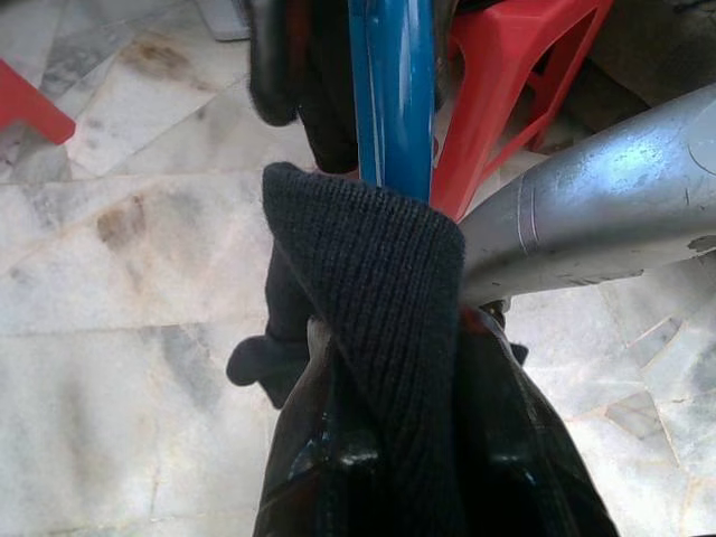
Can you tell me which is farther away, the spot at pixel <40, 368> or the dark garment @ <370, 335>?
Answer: the spot at pixel <40, 368>
